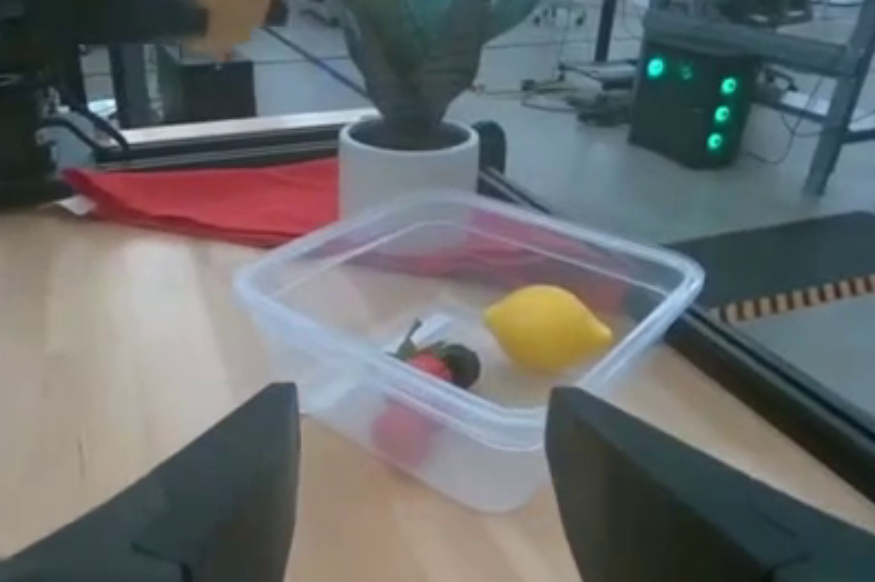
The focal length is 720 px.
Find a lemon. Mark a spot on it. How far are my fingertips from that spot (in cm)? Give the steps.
Where the fingertips would meet: at (423, 432), depth ≈ 10.9 cm
Lemon: at (550, 333), depth ≈ 36.4 cm
Forward = object depth - fingertip depth = 36.4 - 10.9 = 25.5 cm
Right of the fingertips ≈ 8.9 cm
Down from the fingertips ≈ -0.7 cm
Total distance = √(forward² + right² + down²) = √(25.5² + 8.9² + (-0.7)²) = 27.0 cm
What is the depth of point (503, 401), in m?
0.369
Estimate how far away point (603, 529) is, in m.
0.088
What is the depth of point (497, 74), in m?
4.023
